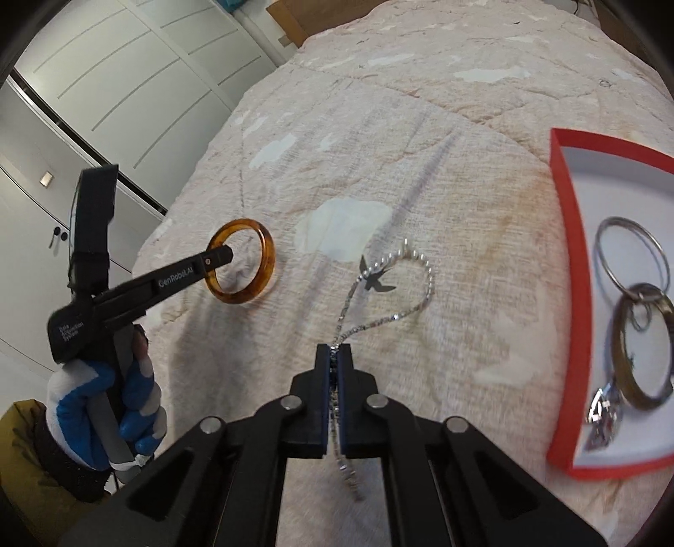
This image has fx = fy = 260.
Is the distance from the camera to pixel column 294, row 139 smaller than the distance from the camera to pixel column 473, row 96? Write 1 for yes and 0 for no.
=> 0
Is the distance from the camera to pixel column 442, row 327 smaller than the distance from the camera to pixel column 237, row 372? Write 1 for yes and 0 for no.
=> 1
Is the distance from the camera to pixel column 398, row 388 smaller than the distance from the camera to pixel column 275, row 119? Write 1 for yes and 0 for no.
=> 1
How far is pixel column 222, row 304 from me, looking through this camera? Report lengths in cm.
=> Close to 25.2 cm.
